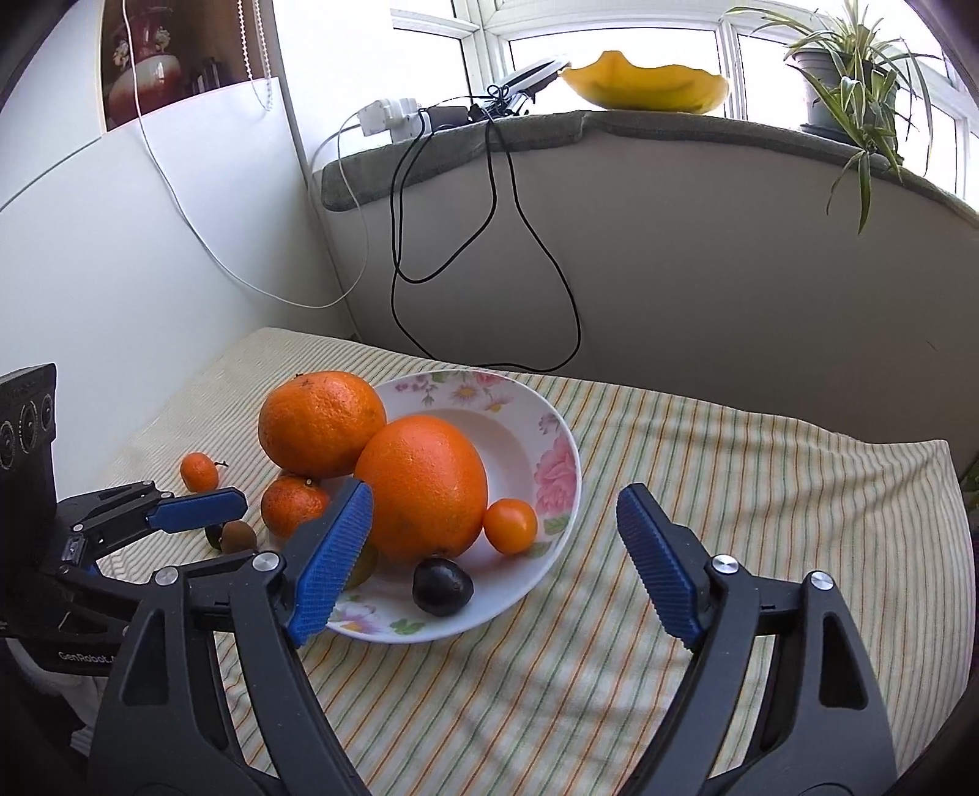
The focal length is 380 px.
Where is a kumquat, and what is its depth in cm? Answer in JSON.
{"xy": [509, 525], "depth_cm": 14.8}
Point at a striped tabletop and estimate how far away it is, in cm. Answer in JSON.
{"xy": [704, 503], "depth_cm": 17.5}
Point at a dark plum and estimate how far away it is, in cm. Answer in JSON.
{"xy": [442, 586], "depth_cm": 13.1}
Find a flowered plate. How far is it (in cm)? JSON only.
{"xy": [551, 484], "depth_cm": 17.9}
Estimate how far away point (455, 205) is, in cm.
42.1
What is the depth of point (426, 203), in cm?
43.5
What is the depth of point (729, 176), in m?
0.26
